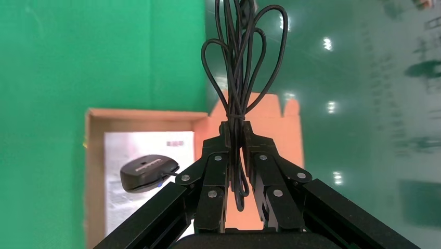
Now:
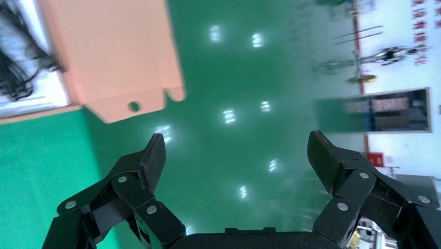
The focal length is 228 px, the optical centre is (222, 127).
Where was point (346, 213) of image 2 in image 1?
on the gripper
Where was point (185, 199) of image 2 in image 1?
out of view
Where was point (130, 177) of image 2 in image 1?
on the gripper
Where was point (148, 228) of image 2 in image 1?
on the gripper
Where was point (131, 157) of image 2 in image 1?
on the gripper
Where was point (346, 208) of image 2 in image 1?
on the gripper
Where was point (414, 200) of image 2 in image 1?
on the gripper
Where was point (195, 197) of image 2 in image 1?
out of view
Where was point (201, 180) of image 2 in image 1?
out of view
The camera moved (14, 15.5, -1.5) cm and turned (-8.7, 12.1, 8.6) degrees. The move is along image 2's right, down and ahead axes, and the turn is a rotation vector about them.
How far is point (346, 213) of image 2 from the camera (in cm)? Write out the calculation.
Match in image 1: it moves with the camera, so can't triangulate
Depth ~ 7.7 cm
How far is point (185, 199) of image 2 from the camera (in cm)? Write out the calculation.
Match in image 1: out of view, so can't triangulate
Depth ~ 56.8 cm
